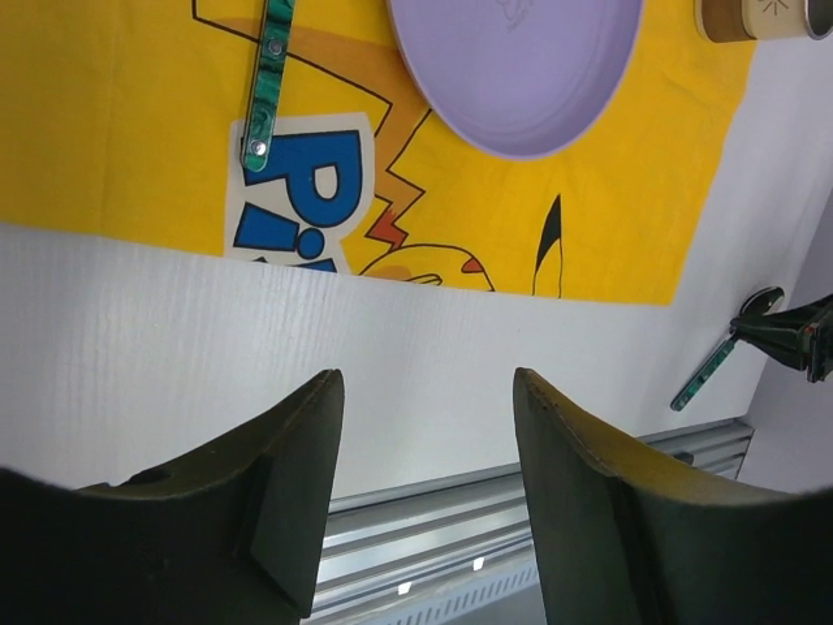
the purple plate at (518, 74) left-right relation to gripper: Right
the purple plate forward separation from the fingertips along the tool axis: 0.242 m
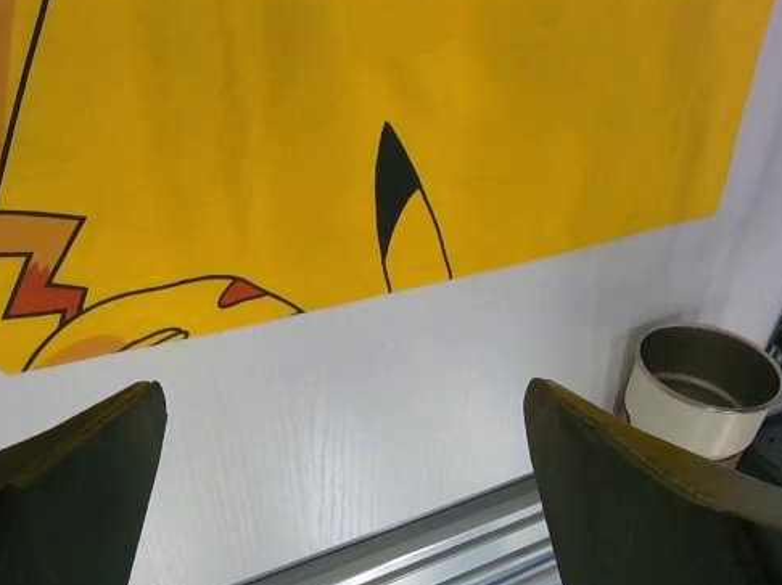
the cup left-right relation to gripper: Right
the cup forward separation from the fingertips along the tool axis: 0.140 m
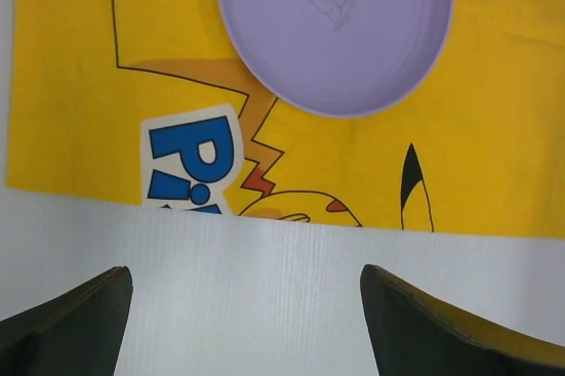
the purple plate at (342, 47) left-right relation to gripper: Right
the purple plate forward separation from the fingertips along the tool axis: 0.250 m
